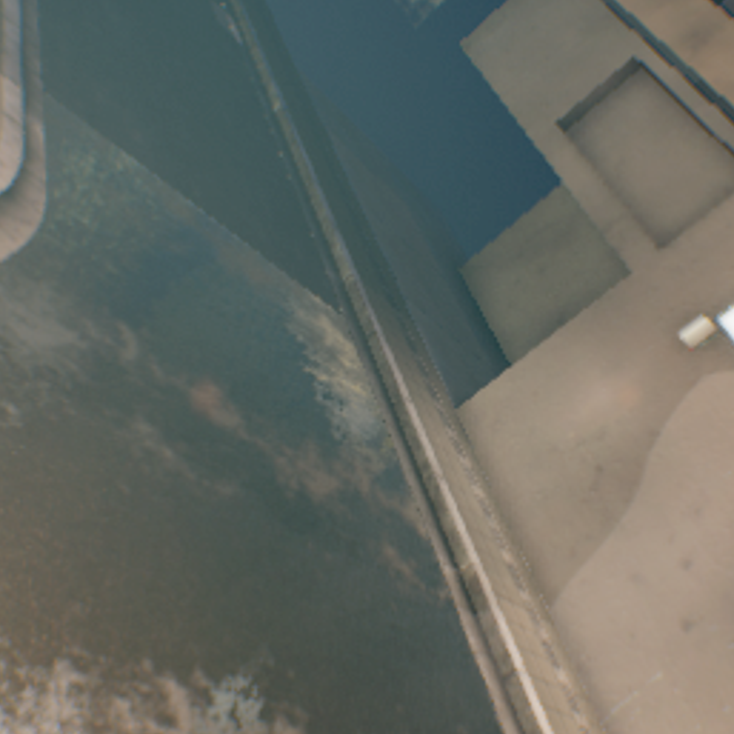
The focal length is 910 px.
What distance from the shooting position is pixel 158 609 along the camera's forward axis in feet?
19.6

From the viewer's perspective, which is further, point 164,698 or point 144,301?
point 144,301

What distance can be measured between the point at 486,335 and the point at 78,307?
12.8 m

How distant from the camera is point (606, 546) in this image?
11.0 meters

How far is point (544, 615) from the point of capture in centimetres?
1091

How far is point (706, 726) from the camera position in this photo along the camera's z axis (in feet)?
30.5

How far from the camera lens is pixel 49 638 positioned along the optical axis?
5.14m

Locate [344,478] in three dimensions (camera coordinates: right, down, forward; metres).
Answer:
(-0.20, 1.17, 9.52)

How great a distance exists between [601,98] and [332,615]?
10876 millimetres

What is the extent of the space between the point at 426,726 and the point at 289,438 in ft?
10.1

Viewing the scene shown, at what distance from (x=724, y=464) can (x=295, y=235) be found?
6969 millimetres

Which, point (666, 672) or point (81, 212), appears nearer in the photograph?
point (81, 212)

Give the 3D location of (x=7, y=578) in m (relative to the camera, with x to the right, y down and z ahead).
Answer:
(-1.96, 1.17, 5.20)

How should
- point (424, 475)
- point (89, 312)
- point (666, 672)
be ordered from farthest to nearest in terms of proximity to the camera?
point (424, 475) → point (666, 672) → point (89, 312)

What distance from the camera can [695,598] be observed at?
10024mm

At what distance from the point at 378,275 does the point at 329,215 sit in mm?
1270

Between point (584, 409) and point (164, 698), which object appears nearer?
point (164, 698)

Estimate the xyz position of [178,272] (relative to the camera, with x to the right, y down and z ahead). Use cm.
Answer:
(-189, -95, 966)

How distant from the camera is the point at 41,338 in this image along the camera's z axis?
6.99 m

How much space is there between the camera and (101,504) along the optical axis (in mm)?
6246

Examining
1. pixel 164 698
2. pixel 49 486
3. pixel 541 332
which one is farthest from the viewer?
pixel 541 332

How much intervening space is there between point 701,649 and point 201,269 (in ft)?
22.6

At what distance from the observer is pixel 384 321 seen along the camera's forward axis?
13.8 metres
